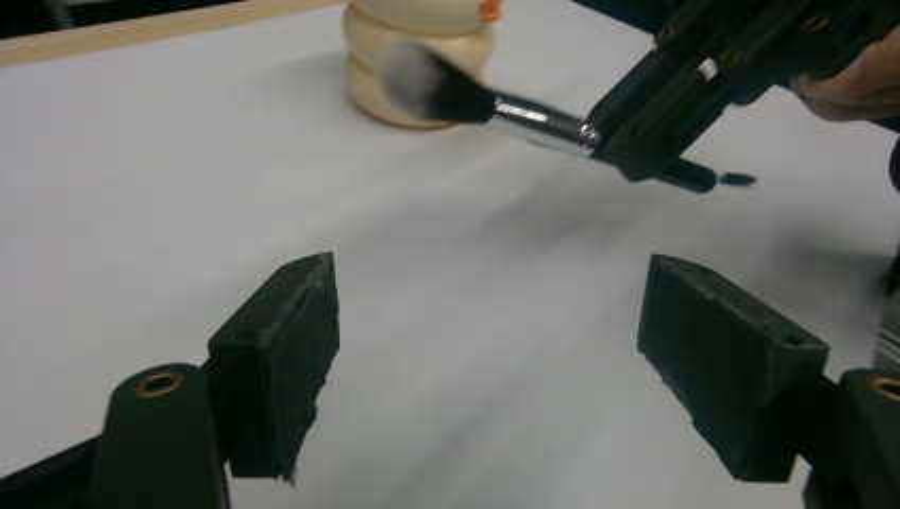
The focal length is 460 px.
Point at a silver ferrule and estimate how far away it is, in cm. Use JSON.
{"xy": [548, 128], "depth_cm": 16.6}
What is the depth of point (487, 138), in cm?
32.7
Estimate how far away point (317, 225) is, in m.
0.246
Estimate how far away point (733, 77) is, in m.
0.158
